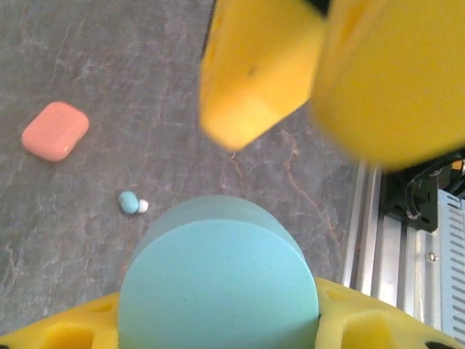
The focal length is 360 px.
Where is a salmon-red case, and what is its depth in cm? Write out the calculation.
Position in the image: (55, 130)
Endpoints: (36, 155), (73, 108)
Apparent size = √((73 - 36)² + (155 - 108)²) = 60 px
True size ≈ 5.9 cm
Depth = focal length · true size / apparent size = 360 · 5.9 / 60 = 35.4 cm
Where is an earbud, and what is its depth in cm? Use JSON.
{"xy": [132, 203], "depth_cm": 32.8}
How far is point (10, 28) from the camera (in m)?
0.404
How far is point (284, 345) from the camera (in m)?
0.068
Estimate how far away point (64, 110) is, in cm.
35.0
